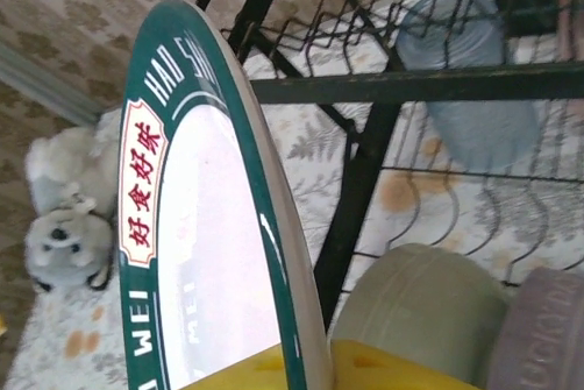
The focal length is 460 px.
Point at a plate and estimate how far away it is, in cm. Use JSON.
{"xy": [218, 282], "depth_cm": 17.1}
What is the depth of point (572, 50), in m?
0.31
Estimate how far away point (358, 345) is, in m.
0.09
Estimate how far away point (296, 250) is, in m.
0.06
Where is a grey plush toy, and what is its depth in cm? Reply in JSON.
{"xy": [70, 165], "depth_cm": 66.1}
